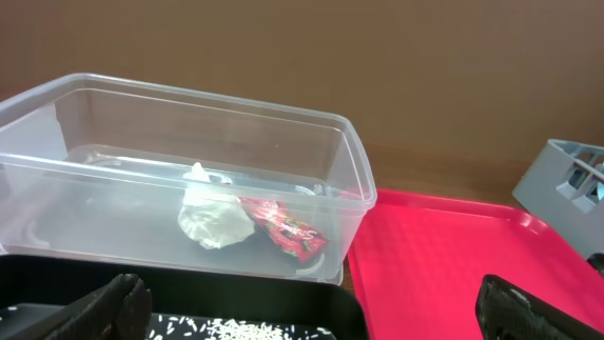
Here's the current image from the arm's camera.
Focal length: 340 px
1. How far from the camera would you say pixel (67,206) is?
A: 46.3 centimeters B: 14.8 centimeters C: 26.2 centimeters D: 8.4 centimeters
C
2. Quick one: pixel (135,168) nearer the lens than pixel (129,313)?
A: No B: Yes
A
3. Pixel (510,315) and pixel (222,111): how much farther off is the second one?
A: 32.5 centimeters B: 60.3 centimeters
A
